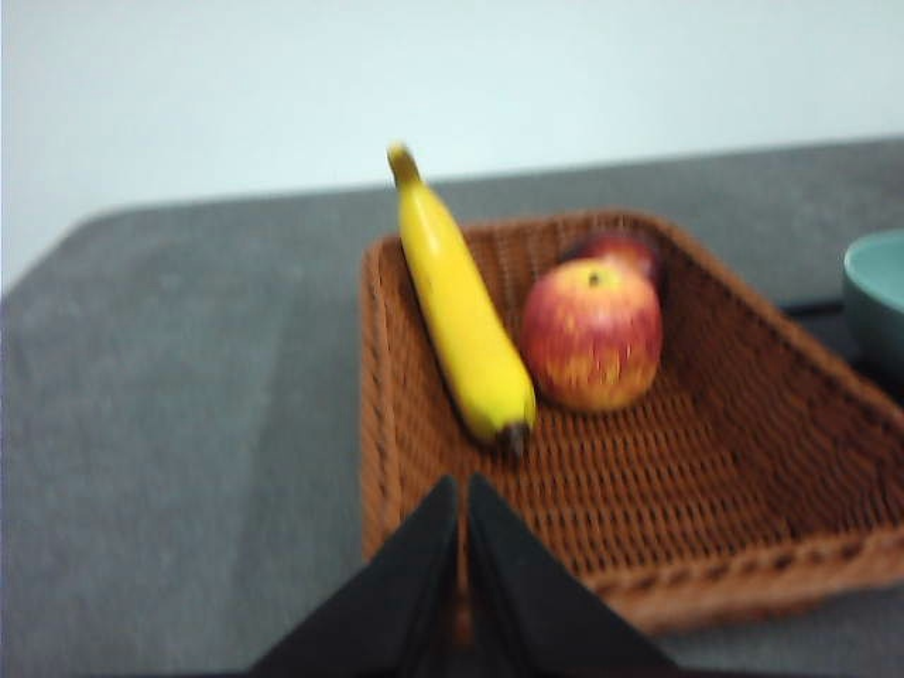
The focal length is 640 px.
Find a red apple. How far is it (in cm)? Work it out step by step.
Pixel: (591, 325)
Edges: (591, 260), (591, 410)
Size in pixels = 410 − 260 = 150 px
True size ≈ 7.5 cm
Distance from the camera = focal length × true size ÷ size in pixels = 640 × 7.5 ÷ 150 = 32.0 cm
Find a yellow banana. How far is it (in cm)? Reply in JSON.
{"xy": [488, 377], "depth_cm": 28.8}
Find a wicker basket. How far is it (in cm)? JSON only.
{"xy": [739, 495], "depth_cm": 27.8}
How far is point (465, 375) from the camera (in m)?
0.295
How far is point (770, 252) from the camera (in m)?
0.497
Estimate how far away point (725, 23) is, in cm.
67.3
